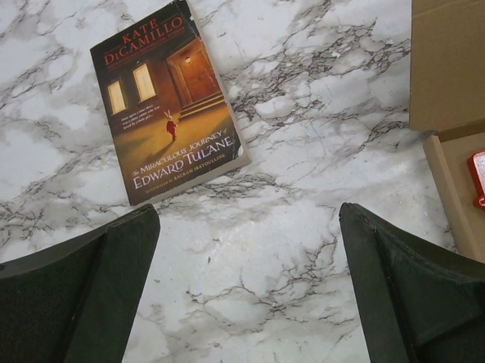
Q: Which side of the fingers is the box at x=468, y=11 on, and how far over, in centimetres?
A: 14.1 cm right
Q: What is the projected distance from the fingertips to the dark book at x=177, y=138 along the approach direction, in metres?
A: 0.147 m
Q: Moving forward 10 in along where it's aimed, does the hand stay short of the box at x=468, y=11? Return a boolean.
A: False
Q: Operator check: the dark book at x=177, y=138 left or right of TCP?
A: Left
